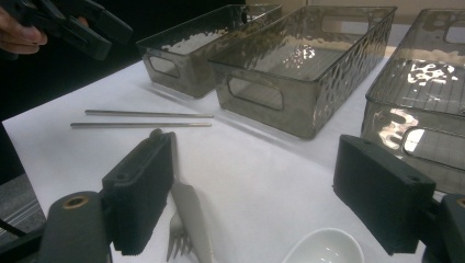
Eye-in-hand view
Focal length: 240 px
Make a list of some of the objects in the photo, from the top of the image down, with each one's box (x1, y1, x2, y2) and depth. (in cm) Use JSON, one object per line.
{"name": "gray transparent plastic bin", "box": [137, 4, 282, 99], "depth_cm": 36.2}
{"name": "gray transparent plastic bin", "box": [209, 5, 396, 139], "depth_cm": 39.8}
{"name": "gray transparent plastic bin", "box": [362, 10, 465, 194], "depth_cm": 17.3}
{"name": "metal chopstick", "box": [86, 110, 214, 118], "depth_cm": 41.7}
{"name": "metal chopstick", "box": [70, 123, 212, 128], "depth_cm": 38.9}
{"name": "silver table knife", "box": [171, 133, 213, 263], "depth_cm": 21.2}
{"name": "silver fork", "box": [167, 211, 193, 262], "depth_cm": 20.0}
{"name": "white bowl", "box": [283, 228, 364, 263], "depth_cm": 18.2}

